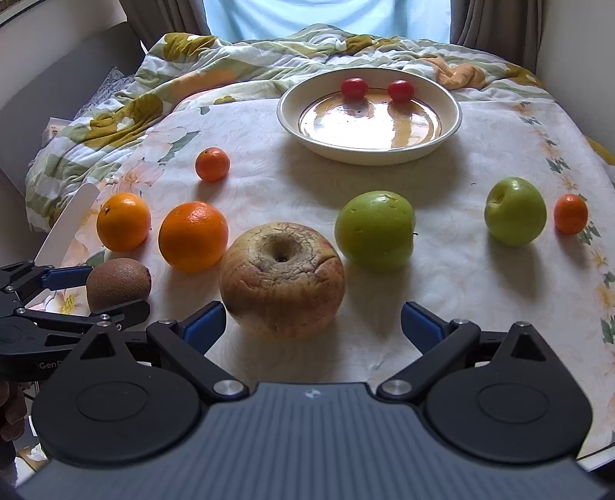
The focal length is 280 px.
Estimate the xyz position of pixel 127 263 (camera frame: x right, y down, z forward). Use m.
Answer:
(-0.146, 0.022, 0.194)

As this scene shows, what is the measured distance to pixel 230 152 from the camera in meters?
0.306

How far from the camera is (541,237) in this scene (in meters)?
0.189

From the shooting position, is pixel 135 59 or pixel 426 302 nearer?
pixel 426 302

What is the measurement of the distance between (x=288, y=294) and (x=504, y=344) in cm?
9.6

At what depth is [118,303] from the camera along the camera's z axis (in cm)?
17.8

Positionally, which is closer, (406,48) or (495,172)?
(495,172)

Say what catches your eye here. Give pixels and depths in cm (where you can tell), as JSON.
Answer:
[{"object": "flowered cloth", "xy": [461, 277], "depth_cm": 18.3}, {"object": "cream bowl", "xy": [292, 119]}, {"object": "rumpled quilt", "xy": [238, 65], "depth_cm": 80.8}, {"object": "wrinkled yellow-red apple", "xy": [282, 279], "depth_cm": 13.7}]

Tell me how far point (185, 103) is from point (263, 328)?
85.2cm

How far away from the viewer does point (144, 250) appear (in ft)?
0.783

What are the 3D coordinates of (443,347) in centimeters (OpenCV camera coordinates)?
(3.8, 3.2, 7.3)

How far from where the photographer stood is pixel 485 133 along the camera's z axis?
0.906ft

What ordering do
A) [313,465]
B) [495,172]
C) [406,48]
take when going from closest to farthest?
[313,465] < [495,172] < [406,48]

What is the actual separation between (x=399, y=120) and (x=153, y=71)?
1.077 m

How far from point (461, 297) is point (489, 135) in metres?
0.215

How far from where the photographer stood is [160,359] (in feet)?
0.252

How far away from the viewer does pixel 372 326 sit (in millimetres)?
174

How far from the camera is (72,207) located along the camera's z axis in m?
0.254
